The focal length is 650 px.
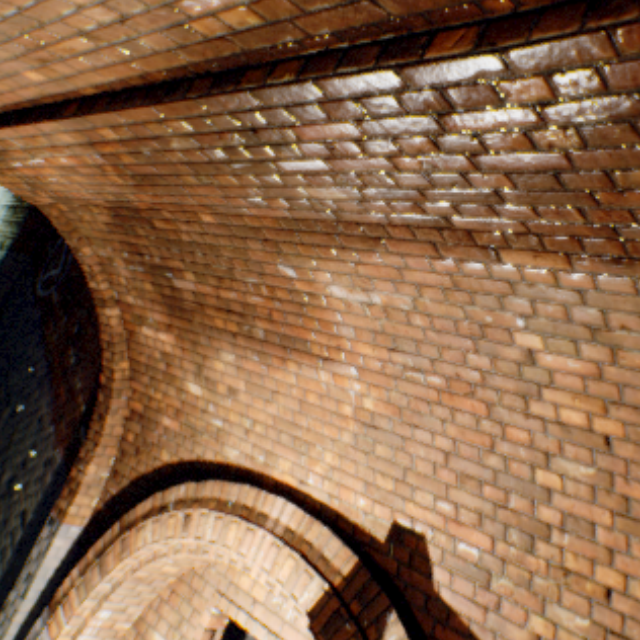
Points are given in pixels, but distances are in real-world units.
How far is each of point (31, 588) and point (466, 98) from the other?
607cm

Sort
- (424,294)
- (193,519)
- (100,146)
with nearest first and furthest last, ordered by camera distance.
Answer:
(424,294) → (100,146) → (193,519)

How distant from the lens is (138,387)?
626 cm

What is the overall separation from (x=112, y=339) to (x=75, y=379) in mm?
1699

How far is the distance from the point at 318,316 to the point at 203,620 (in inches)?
105

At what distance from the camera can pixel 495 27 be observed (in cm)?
134

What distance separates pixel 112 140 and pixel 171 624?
152 inches

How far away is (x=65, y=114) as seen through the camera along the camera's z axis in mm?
3096

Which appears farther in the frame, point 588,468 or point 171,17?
point 588,468

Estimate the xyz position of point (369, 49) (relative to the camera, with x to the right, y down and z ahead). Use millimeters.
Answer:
(134, -712, 1641)

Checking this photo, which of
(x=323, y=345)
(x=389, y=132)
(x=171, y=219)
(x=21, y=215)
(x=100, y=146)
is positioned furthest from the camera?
(x=21, y=215)

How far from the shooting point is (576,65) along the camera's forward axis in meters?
1.24

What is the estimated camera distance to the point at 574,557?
299cm

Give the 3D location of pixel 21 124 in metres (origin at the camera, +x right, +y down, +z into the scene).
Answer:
(-1.51, -1.02, 3.51)

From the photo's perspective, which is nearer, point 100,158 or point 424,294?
point 424,294

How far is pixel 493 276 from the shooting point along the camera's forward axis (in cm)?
260

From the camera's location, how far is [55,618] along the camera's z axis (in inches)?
217

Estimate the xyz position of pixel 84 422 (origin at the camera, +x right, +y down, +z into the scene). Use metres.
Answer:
(-2.35, 1.00, 7.17)

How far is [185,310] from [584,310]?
11.4ft

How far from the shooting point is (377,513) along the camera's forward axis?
157 inches

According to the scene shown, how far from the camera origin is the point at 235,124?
2.30 meters

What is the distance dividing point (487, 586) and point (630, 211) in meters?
2.39

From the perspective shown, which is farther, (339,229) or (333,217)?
(339,229)
